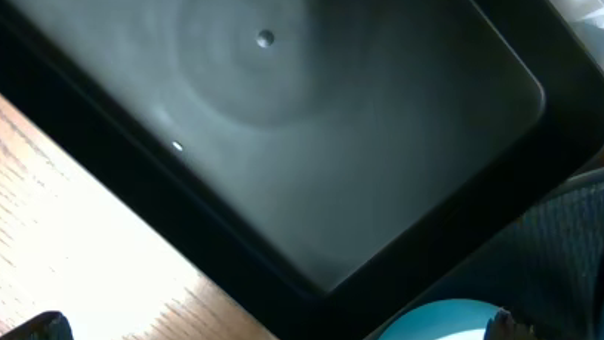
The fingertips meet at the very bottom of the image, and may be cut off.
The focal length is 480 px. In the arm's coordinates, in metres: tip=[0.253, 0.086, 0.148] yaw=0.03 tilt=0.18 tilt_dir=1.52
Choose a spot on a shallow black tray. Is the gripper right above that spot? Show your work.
Shallow black tray: at (499, 121)
Going straight down, the gripper lands at: (274, 147)
Gap right in the image ≈ 0.113 m
Gap up in the image ≈ 0.015 m
Image right, in the arm's axes = (cos(yaw), sin(yaw)) = (cos(0.03), sin(0.03)) = (1.000, 0.030)
Image up, in the arm's axes = (-sin(yaw), cos(yaw)) = (-0.030, 1.000)
Move = gap right · image right + gap up · image up = 0.113 · (1.000, 0.030) + 0.015 · (-0.030, 1.000) = (0.113, 0.018) m
Goal = tip + move = (0.253, 0.086) + (0.113, 0.018) = (0.366, 0.104) m
Length of the move = √(0.113² + 0.018²) = 0.114 m
Lined up (within 0.02 m)? 0.114 ≥ 0.02, so no
